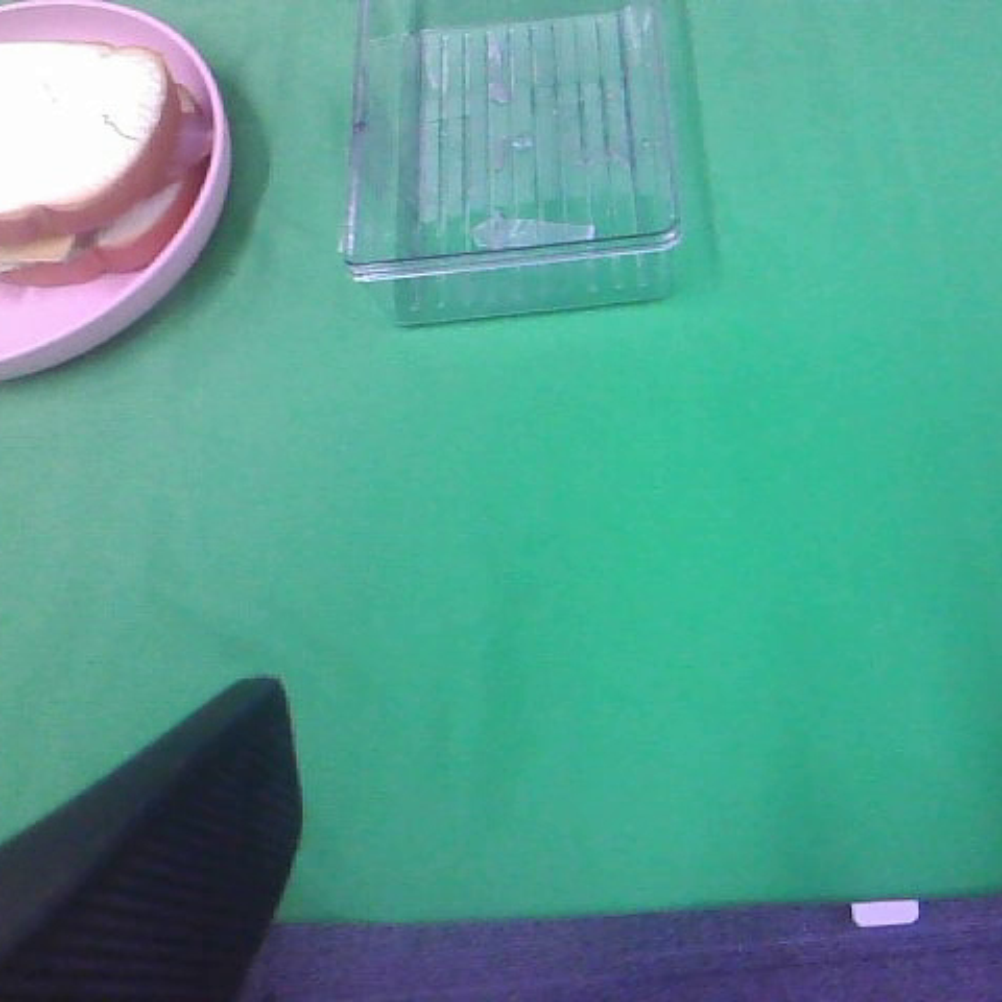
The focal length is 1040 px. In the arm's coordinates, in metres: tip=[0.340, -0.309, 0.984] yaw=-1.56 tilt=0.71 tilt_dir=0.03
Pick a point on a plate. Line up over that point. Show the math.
Plate: at (26, 332)
Where the gripper would land: (629, 805)
Error right in the picture: about -0.251 m
Error up in the picture: about 0.192 m
Picture right, in the arm's axes = (cos(yaw), sin(yaw)) = (cos(-1.56), sin(-1.56)) = (0.011, -1.000)
Picture up, in the arm's axes = (-sin(yaw), cos(yaw)) = (1.000, 0.011)
Move = error right * picture right + error up * picture up = -0.251 * (0.011, -1.000) + 0.192 * (1.000, 0.011) = (0.189, 0.253) m
Goal = tip + move = (0.340, -0.309) + (0.189, 0.253) = (0.529, -0.056) m
Length of the move = sqrt(0.189^2 + 0.253^2) = 0.316 m
Lined up already (within 0.02 m)? 0.316 >= 0.02, so no
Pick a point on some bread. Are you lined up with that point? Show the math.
Bread: at (74, 120)
Where the gripper would land: (629, 805)
Error right in the picture: about -0.238 m
Error up in the picture: about 0.284 m
Picture right, in the arm's axes = (cos(yaw), sin(yaw)) = (cos(-1.56), sin(-1.56)) = (0.011, -1.000)
Picture up, in the arm's axes = (-sin(yaw), cos(yaw)) = (1.000, 0.011)
Move = error right * picture right + error up * picture up = -0.238 * (0.011, -1.000) + 0.284 * (1.000, 0.011) = (0.281, 0.241) m
Goal = tip + move = (0.340, -0.309) + (0.281, 0.241) = (0.621, -0.068) m
Length of the move = sqrt(0.281^2 + 0.241^2) = 0.370 m
Lined up (within 0.02 m)? 0.370 >= 0.02, so no
